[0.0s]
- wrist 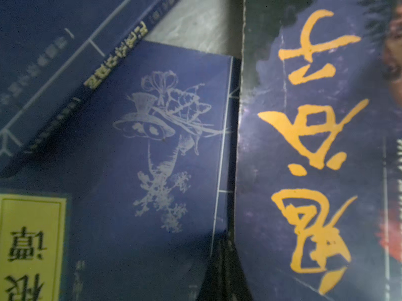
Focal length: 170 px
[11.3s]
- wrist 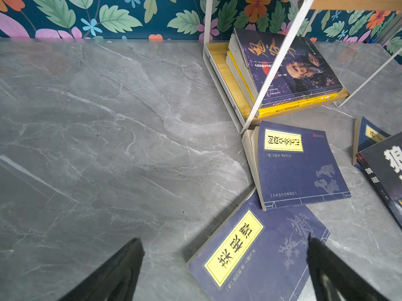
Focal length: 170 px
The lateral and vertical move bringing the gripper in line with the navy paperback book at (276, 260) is 7.2 cm right and 14.0 cm down.
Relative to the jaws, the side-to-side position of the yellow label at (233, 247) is 1.2 cm right.
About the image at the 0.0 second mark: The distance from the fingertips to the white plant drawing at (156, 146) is 6.5 cm.
